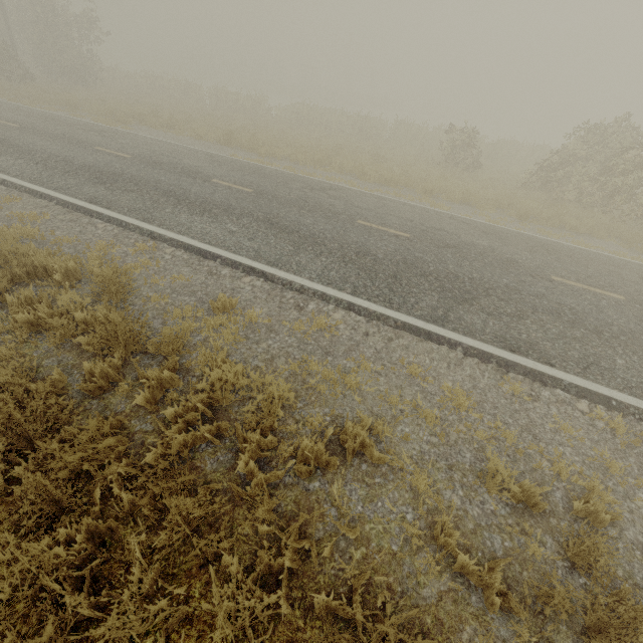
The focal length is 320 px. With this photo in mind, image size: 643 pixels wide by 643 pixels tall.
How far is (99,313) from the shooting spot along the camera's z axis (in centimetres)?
448

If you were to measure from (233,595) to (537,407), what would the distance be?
4.44 meters

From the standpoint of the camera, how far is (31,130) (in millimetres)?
12336

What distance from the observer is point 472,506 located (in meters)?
3.40

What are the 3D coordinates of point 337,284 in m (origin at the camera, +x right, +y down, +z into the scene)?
(0.31, -0.72, 6.31)

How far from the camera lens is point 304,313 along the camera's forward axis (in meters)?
5.71

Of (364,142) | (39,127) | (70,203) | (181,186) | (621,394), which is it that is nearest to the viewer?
(621,394)

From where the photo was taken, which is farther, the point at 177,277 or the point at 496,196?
the point at 496,196

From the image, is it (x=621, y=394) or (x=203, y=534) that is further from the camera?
(x=621, y=394)

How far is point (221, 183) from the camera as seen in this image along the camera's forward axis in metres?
10.1

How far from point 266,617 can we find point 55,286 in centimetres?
570

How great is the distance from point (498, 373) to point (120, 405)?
212 inches

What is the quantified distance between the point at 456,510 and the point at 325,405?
5.99ft

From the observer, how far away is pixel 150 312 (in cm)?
520

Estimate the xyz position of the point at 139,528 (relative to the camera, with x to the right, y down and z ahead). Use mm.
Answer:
(-1715, 1951, 3023)

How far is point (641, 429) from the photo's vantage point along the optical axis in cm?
452

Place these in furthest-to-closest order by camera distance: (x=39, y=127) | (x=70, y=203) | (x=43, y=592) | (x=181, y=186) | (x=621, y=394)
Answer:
(x=39, y=127), (x=181, y=186), (x=70, y=203), (x=621, y=394), (x=43, y=592)

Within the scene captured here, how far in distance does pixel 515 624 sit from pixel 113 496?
12.6 ft

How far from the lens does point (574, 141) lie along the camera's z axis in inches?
548

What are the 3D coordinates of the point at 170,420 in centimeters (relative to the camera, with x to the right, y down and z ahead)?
(-170, 111, 362)

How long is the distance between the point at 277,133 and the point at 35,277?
17.7 metres

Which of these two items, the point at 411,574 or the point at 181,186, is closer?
the point at 411,574
